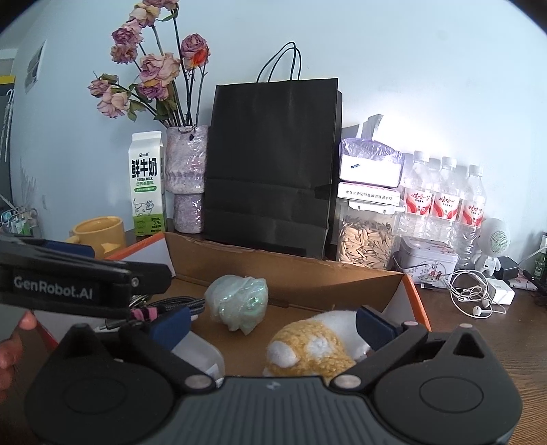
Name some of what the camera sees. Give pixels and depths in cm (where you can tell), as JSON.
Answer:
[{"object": "charger", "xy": [501, 292]}, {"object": "tin", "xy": [427, 263], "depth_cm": 37.5}]

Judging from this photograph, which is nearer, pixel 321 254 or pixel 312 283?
pixel 312 283

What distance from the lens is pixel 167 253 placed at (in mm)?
350

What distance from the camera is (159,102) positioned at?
0.461 metres

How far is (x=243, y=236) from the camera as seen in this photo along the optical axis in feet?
1.666

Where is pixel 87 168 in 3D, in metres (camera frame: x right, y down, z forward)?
(-0.769, -0.320, 0.804)

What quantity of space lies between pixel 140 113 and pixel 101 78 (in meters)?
0.206

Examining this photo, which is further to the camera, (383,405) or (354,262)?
(354,262)

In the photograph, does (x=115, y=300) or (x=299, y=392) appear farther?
(x=115, y=300)

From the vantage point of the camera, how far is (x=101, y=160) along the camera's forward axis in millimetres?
759

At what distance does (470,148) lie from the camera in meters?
0.389

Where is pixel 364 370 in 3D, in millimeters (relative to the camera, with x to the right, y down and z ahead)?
(25, 34, 61)

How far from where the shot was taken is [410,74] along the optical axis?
1.259ft

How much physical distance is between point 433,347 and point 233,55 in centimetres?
66.5

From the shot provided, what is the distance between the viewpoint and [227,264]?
328 millimetres

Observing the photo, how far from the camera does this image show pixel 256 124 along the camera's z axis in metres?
0.438

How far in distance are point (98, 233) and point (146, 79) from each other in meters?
0.298

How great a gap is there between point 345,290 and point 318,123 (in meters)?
0.277
